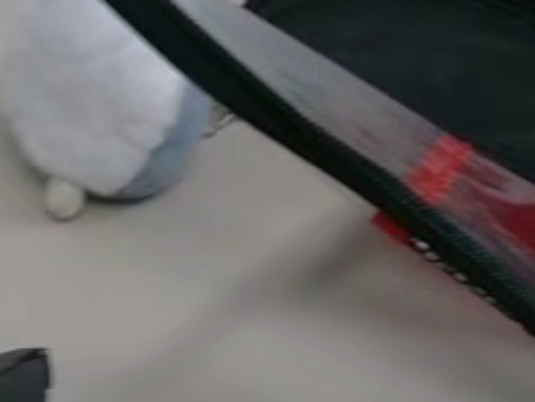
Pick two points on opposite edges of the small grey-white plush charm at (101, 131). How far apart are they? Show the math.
True size ≈ 5.5 cm
Opposite edges: (9, 48), (165, 189)
Size in pixels = sqrt((165 - 9)^2 + (189 - 48)^2) = 210 px
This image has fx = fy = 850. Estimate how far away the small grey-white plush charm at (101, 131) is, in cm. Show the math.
Distance = focal length * true size / size in pixels = 850 * 5.5 / 210 = 22.3 cm
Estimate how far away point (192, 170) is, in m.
0.267
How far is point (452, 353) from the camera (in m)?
0.220
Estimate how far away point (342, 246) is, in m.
0.248
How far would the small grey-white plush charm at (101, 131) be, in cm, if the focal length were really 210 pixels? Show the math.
Distance = focal length * true size / size in pixels = 210 * 5.5 / 210 = 5.5 cm
